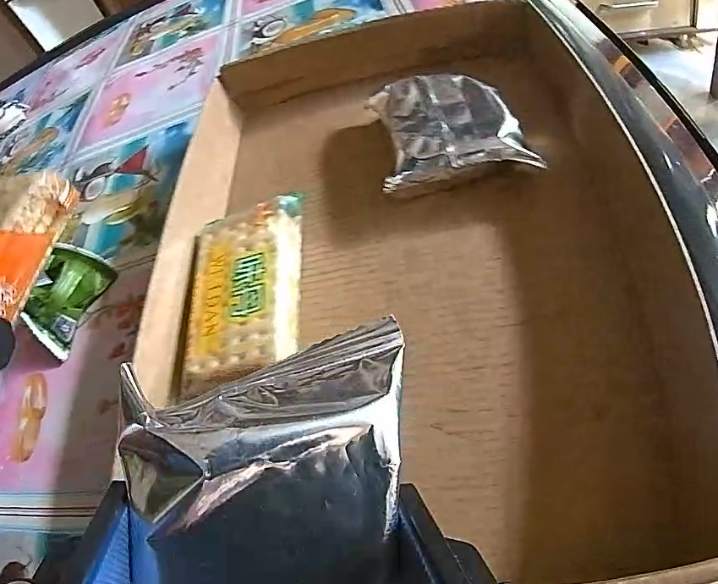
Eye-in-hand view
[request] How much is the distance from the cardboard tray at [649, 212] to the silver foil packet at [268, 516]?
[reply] 0.17 meters.
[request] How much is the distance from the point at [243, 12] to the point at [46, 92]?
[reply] 0.27 meters.
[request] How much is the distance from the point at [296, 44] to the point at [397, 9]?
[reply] 0.12 meters.
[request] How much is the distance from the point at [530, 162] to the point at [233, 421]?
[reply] 0.18 meters.
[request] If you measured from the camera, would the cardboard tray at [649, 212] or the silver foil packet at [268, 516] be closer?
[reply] The silver foil packet.
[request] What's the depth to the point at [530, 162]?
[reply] 0.22 meters.
